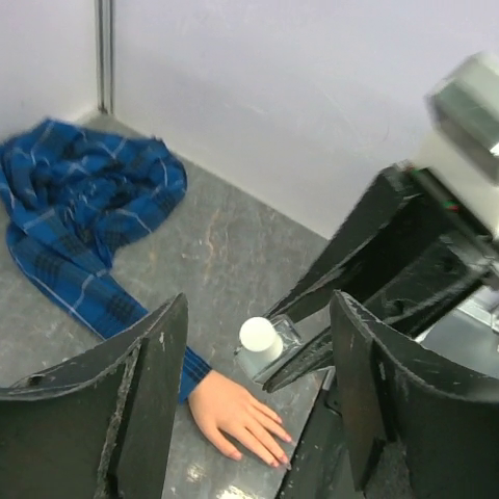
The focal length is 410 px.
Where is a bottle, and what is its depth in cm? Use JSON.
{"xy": [268, 342], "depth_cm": 18.4}
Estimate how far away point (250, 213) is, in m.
0.87
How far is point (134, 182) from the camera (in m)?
0.79
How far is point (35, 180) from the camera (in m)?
0.68
